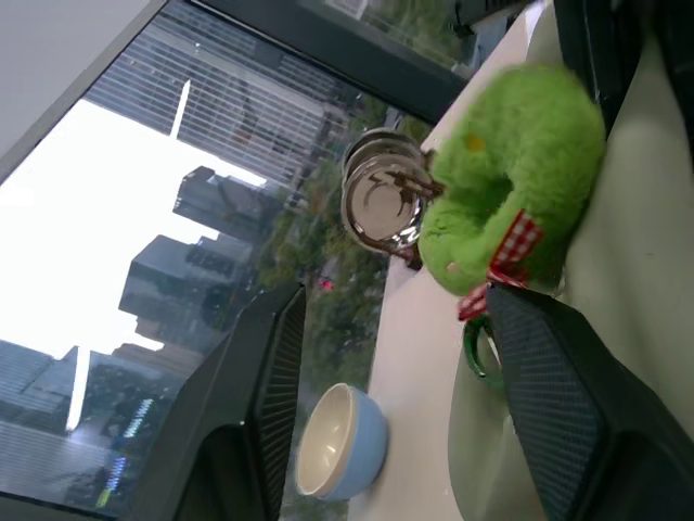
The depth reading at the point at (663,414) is 6.0 cm.
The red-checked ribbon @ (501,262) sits 10.3 cm from the camera.
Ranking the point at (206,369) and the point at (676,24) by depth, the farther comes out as the point at (676,24).
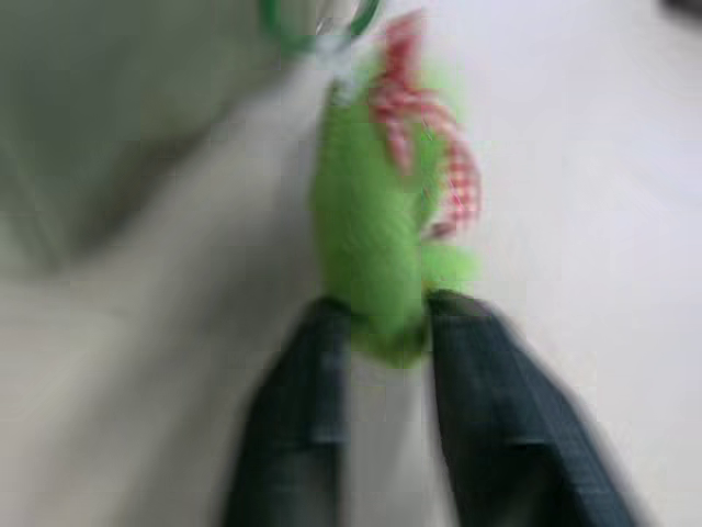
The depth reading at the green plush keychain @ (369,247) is 8.8 cm.
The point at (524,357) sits 7.0 cm from the camera.
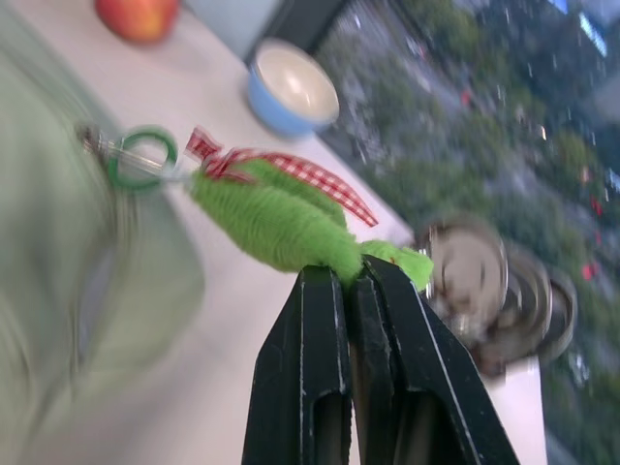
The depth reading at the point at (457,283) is 42.9 cm.
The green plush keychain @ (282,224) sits 10.0 cm from the camera.
